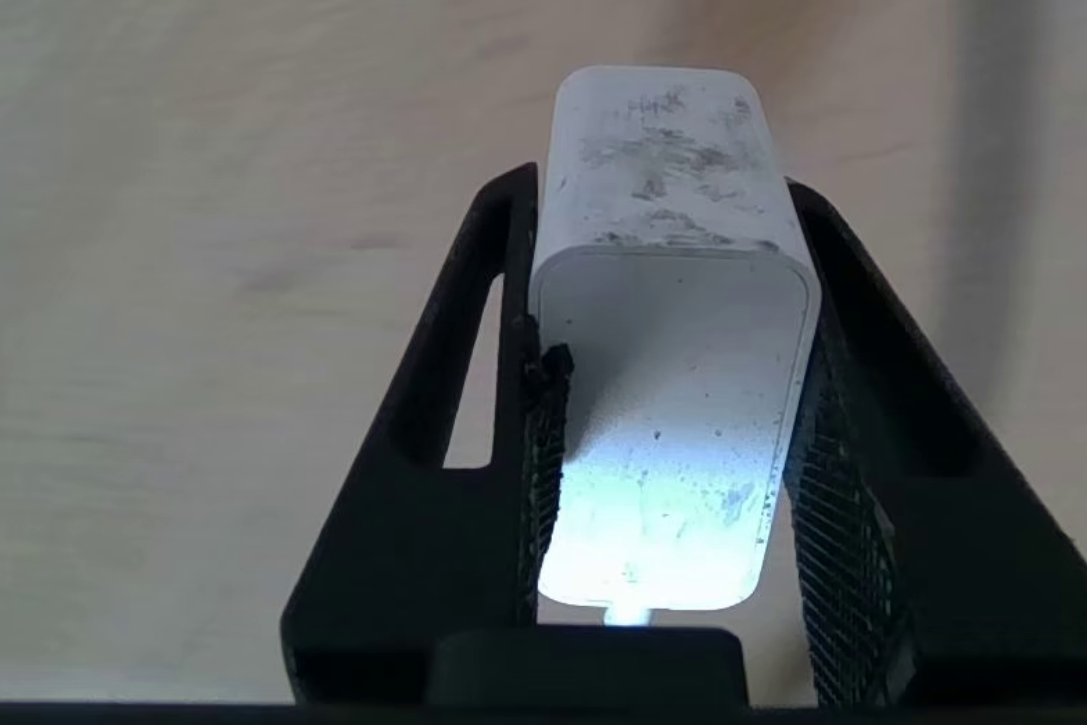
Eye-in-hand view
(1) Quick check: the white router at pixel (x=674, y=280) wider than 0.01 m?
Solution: Yes
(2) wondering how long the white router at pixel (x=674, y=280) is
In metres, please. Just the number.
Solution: 0.07
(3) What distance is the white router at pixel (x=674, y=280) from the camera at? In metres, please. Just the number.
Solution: 0.09
